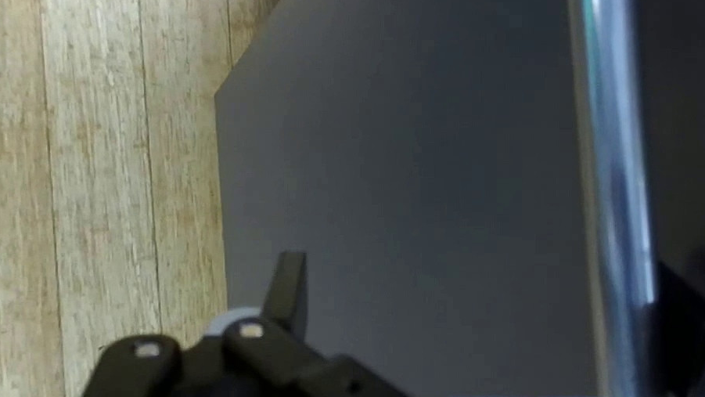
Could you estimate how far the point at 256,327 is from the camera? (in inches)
Around 4.5 inches.
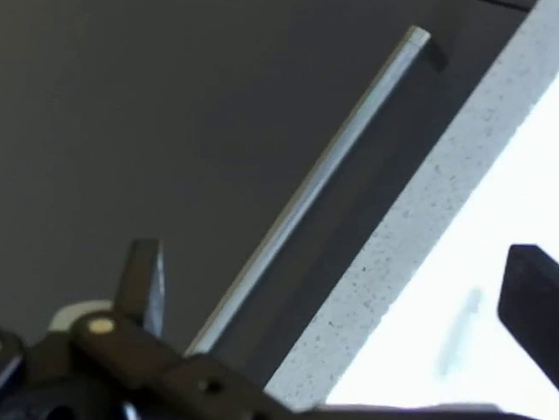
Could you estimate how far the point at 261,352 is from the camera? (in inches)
Around 15.2 inches.
